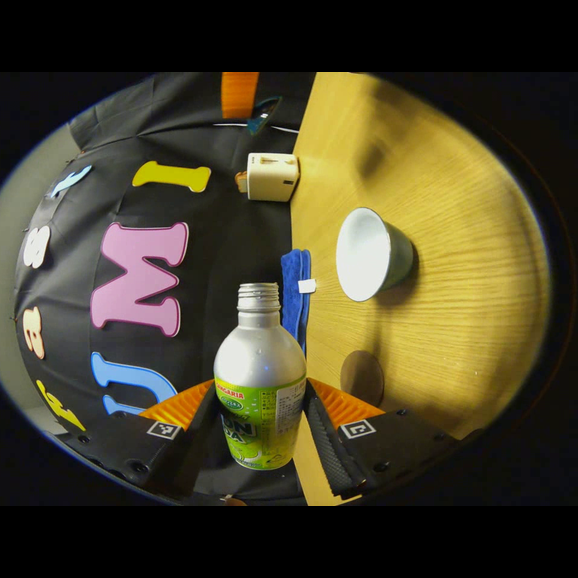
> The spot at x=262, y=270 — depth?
About 0.464 meters from the camera.
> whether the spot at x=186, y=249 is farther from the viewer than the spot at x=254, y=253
no
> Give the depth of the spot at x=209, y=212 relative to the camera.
Roughly 0.439 meters.
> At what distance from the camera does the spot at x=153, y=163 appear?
Maybe 0.373 meters.
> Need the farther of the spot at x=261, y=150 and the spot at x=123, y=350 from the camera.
The spot at x=261, y=150 is deeper.
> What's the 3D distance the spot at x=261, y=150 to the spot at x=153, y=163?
Best guess: 0.351 meters.
